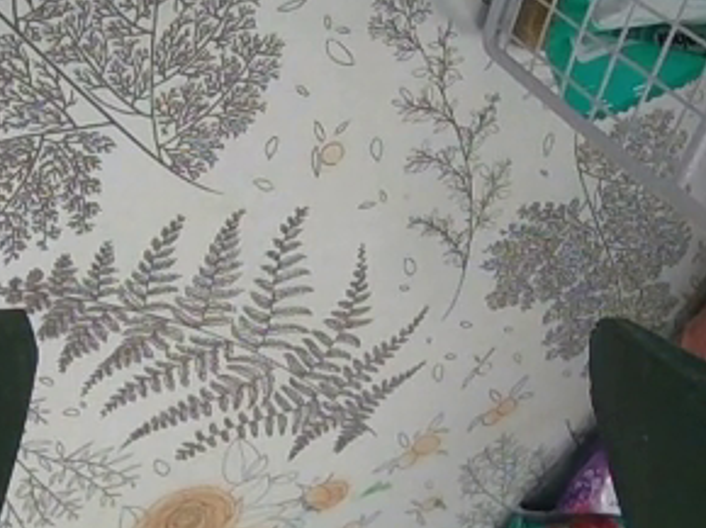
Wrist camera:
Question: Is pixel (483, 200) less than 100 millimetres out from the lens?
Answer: no

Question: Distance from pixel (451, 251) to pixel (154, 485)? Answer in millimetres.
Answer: 130 millimetres

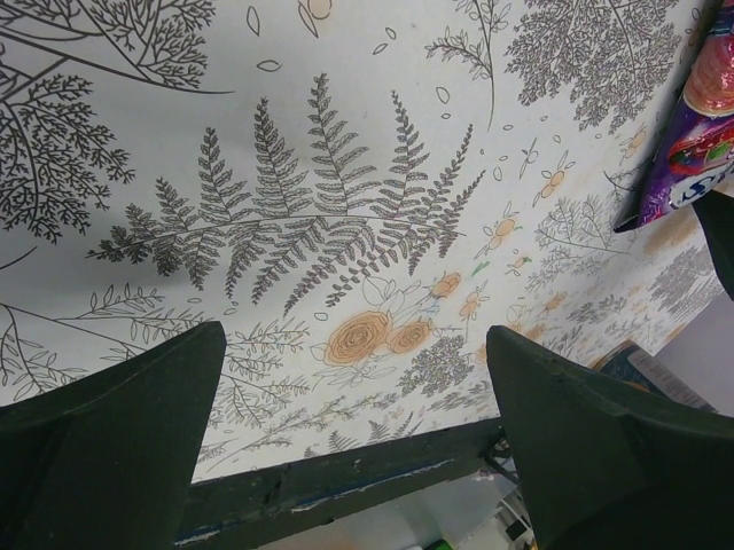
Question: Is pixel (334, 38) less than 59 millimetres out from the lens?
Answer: no

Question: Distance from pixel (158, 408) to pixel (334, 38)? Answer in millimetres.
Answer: 111 millimetres

